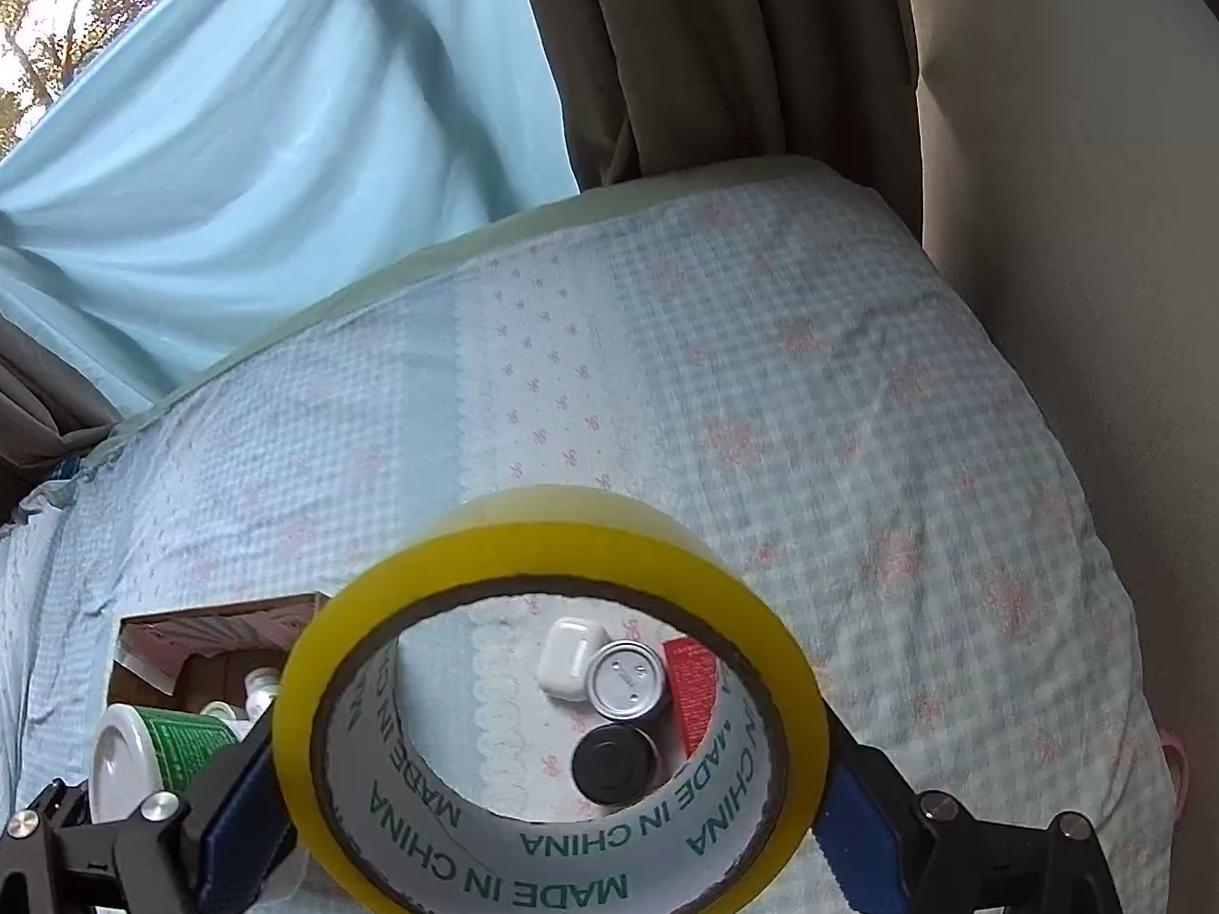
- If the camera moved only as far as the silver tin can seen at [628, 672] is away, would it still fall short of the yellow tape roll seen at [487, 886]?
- no
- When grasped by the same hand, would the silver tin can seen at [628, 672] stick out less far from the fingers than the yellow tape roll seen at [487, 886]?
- yes
